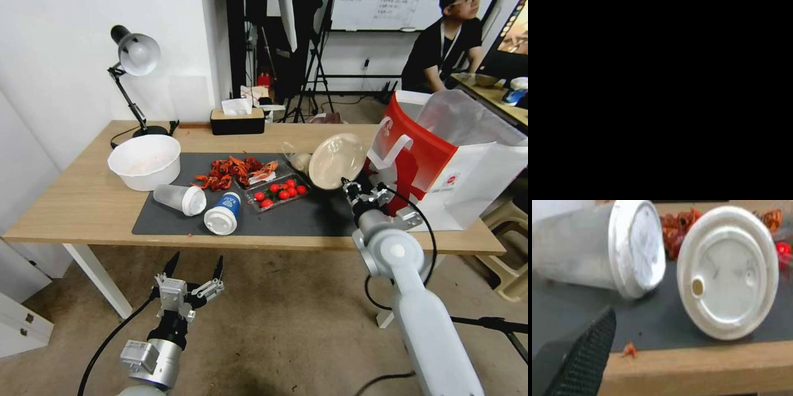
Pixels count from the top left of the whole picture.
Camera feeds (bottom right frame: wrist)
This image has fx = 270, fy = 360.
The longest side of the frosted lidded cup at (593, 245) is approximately sixteen centimetres.
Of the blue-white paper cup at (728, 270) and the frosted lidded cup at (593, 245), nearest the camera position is the blue-white paper cup.
